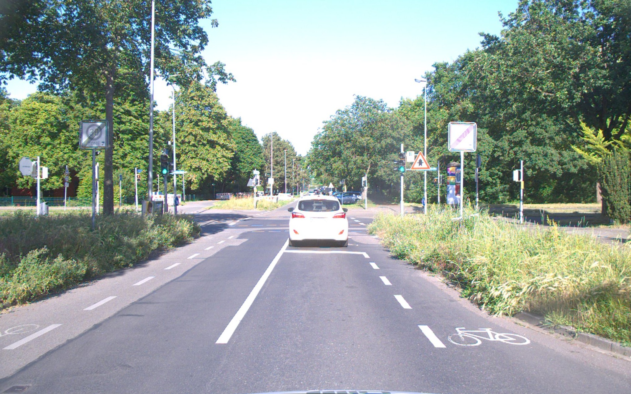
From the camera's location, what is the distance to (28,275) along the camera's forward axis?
26.6 ft

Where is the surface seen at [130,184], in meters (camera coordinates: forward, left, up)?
(50.99, 18.27, 0.86)

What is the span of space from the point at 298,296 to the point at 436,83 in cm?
5945

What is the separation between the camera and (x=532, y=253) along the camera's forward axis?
9.41 m

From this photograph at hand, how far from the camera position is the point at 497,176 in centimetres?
5677

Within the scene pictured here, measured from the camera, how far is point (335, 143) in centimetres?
5646

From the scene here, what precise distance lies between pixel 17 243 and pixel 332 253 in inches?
288

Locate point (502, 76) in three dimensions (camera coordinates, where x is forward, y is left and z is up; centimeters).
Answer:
(2584, -886, 545)

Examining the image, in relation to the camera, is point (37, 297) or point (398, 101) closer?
point (37, 297)

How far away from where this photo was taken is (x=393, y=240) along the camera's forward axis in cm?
1432

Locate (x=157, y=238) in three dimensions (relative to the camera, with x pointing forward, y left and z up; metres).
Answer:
(14.16, 4.36, -1.13)

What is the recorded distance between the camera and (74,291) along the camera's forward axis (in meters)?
9.04

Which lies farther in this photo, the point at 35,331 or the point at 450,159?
the point at 450,159

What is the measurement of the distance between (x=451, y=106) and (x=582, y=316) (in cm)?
6298

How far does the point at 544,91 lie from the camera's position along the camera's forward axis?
85.2ft

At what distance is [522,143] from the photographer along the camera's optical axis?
6035 centimetres

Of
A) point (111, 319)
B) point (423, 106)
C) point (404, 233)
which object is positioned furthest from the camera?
point (423, 106)

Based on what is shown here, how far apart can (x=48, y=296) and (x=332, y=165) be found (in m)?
47.2

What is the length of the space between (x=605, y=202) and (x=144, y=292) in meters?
19.9

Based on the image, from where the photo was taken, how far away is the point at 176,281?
9799 millimetres

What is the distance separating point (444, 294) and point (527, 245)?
2105 millimetres

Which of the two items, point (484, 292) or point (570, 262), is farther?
point (570, 262)

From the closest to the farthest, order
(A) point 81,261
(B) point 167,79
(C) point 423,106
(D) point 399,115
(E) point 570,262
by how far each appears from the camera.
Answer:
(E) point 570,262, (A) point 81,261, (B) point 167,79, (D) point 399,115, (C) point 423,106
